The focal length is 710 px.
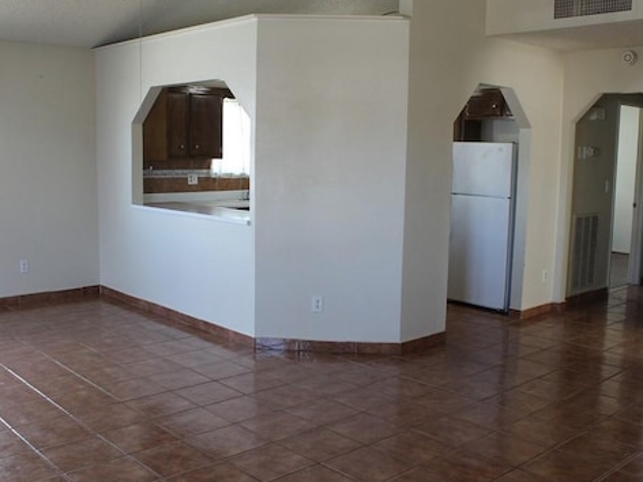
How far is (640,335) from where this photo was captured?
579 centimetres

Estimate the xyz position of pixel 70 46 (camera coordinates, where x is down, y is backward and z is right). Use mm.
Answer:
(-1809, -6479, -2341)

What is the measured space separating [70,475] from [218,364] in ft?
5.76

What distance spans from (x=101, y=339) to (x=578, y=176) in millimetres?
4451

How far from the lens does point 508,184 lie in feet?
20.5

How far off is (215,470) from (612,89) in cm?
473

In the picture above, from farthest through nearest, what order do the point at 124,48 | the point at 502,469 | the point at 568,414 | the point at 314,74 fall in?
the point at 124,48 → the point at 314,74 → the point at 568,414 → the point at 502,469

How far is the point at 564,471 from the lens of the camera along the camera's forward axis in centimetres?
328

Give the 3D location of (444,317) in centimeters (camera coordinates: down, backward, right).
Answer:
(59, -548, 95)

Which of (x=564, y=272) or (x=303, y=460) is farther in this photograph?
(x=564, y=272)

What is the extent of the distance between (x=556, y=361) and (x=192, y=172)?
4.34 metres

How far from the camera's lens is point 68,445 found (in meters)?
3.40

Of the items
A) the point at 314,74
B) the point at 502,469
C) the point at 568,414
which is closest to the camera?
the point at 502,469

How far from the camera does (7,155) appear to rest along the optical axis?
6.22 m

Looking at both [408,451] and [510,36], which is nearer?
[408,451]

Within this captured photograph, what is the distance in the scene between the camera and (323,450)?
345cm

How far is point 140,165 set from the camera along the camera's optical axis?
638cm

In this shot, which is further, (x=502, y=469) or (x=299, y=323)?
(x=299, y=323)

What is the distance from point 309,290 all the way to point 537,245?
7.82 ft

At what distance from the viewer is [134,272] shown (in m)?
6.46

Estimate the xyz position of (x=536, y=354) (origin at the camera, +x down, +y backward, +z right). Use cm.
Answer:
(83, -521, 156)

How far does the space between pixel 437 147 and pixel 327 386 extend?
1.93 m

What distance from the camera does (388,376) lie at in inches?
182
